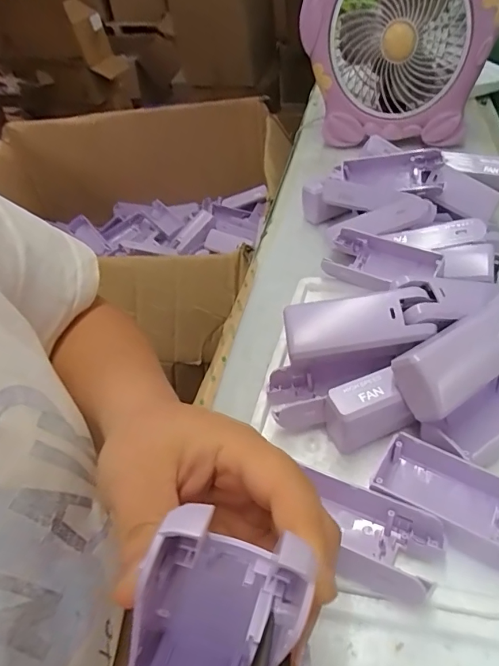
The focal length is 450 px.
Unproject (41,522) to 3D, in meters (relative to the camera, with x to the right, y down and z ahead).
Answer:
(-0.084, 0.080, 0.198)

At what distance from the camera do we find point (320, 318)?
319mm

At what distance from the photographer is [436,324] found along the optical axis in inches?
11.95

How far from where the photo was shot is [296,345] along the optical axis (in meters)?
0.315

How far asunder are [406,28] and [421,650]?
0.677 meters

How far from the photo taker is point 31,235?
0.320m

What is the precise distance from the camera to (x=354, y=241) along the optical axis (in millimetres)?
429

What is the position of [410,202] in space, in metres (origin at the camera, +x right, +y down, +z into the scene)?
(0.159, -0.125, 0.422)

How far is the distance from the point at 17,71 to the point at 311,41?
2.035 m

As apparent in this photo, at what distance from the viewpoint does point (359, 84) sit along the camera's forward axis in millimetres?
724

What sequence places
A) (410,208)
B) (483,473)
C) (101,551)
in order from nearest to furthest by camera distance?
(101,551)
(483,473)
(410,208)

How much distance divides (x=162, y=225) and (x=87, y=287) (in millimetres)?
671

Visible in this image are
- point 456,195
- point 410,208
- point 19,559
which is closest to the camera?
point 19,559

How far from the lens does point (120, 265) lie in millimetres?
554

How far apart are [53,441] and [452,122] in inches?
26.33

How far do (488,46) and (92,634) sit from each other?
76.8cm

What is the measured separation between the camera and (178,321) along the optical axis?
0.565 m

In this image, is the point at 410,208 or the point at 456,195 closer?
the point at 410,208

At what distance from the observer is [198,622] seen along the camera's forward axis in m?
0.185

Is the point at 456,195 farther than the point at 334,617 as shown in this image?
Yes

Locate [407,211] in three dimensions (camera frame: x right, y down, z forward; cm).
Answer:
(15.4, -11.5, 41.7)

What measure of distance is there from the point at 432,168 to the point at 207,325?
315 millimetres

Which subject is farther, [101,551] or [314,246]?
[314,246]
